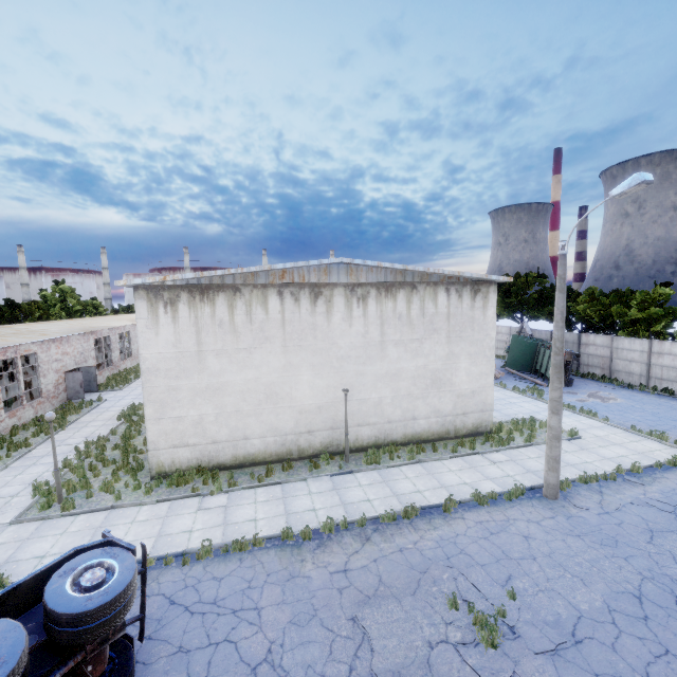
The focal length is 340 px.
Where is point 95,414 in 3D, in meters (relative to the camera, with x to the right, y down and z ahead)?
(-16.34, 5.09, 22.78)

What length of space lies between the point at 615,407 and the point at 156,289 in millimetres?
26890

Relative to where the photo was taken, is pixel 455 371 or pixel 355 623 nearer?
pixel 355 623

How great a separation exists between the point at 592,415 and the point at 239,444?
19.7 m

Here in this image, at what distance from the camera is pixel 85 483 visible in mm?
13414

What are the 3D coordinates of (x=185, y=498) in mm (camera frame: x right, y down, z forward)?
(-5708, 5985, 12641)

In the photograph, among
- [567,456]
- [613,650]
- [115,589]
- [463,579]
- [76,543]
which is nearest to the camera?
[115,589]

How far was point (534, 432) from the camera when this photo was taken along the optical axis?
17.8 meters

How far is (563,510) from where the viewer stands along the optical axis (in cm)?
1142

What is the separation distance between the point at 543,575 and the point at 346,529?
5.42 m

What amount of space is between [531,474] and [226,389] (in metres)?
13.0

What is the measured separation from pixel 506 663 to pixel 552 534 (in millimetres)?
4826

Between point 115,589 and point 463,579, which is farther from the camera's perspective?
point 463,579

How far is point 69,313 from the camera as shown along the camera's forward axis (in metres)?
55.8

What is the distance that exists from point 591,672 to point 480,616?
79.0 inches

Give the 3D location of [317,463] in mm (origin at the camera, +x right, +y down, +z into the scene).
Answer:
(-889, 5401, 14586)

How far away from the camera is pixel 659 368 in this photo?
24.8 meters

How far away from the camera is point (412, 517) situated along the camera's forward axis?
1118 cm

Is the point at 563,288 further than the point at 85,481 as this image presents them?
No

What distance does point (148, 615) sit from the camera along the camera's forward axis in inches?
313

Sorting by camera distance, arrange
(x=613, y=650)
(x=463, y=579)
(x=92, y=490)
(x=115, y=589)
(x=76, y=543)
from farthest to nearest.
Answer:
(x=92, y=490) > (x=76, y=543) > (x=463, y=579) > (x=613, y=650) > (x=115, y=589)

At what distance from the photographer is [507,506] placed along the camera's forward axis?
1173cm

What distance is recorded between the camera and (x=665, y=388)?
24375mm
